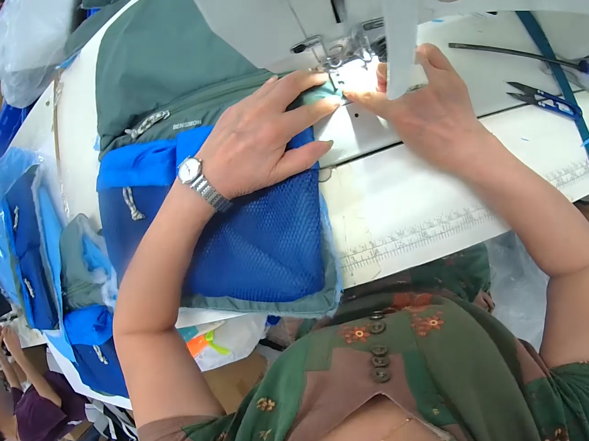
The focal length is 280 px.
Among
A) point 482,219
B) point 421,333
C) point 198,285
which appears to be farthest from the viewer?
point 198,285

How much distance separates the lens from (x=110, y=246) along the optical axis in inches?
12.45

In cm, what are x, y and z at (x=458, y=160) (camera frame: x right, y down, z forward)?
(13.5, -5.1, 20.1)

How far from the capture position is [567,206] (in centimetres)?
17.3

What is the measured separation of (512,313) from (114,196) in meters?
0.753

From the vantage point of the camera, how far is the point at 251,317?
56.2 cm

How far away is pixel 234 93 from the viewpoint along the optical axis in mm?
282

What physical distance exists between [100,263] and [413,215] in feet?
1.421

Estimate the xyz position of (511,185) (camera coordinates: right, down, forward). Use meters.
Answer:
(0.184, -0.031, 0.186)

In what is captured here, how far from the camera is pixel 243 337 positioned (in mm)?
580

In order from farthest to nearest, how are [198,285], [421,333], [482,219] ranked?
[198,285] → [482,219] → [421,333]

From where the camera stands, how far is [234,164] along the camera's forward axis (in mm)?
232

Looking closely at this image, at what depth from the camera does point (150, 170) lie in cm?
28.5

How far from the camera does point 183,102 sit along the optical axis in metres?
0.293

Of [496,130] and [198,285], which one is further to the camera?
[198,285]

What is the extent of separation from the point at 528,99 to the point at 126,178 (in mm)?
465

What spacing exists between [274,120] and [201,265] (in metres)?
0.172

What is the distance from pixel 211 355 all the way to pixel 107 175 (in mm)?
539

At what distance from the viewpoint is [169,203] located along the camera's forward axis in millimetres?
241

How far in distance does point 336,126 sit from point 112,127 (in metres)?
0.286

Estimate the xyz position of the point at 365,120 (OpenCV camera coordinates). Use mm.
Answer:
(67, -97, 254)
